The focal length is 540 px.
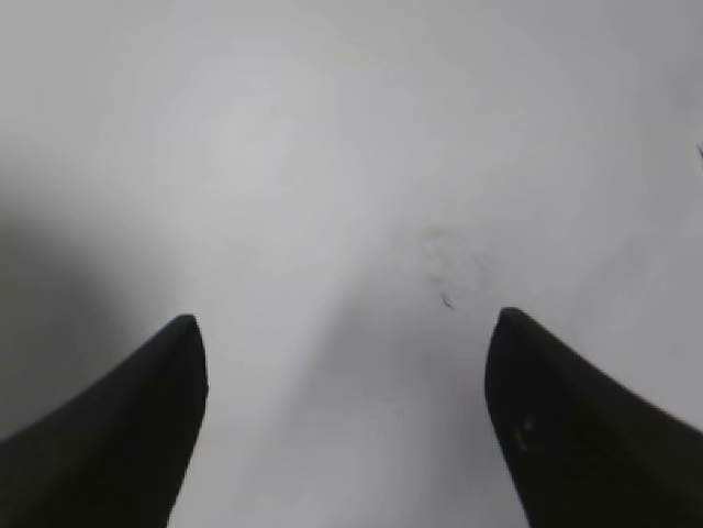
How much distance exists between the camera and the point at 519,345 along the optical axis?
0.102m

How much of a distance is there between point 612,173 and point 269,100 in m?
0.179

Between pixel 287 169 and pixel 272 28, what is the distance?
0.221 feet

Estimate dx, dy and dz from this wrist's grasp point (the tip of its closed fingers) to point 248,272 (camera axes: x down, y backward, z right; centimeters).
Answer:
(-1.1, -15.0, -5.2)

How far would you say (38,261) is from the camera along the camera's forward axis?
27.0 centimetres

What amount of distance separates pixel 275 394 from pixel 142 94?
161 millimetres

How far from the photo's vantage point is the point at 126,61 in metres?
0.256

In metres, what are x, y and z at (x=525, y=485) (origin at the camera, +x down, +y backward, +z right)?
(0.045, -0.102, 0.032)

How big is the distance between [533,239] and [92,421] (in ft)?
0.796

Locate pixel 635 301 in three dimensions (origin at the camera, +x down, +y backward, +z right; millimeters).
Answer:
(31, -288, 149)

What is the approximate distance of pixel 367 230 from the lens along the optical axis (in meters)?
0.272

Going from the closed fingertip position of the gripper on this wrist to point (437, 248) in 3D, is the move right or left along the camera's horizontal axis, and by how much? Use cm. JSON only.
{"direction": "right", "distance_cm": 4.4}

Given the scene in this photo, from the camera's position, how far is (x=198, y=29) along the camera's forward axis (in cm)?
25.7

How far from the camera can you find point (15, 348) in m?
0.273

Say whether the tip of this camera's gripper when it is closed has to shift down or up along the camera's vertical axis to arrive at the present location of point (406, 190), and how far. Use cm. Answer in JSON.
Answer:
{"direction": "up", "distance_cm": 5.2}

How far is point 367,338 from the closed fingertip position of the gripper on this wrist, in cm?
16.0

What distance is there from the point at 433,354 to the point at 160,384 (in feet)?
0.669

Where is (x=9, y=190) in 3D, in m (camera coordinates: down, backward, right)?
(-0.026, -0.263, -0.167)

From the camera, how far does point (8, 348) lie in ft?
0.896

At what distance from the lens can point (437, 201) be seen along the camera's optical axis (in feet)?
0.895

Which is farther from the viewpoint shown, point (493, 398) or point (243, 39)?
point (243, 39)

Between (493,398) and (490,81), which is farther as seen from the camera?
(490,81)

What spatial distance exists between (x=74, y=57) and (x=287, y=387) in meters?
0.190

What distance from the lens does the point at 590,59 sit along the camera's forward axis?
27.6 cm

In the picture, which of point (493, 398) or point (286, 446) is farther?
point (286, 446)
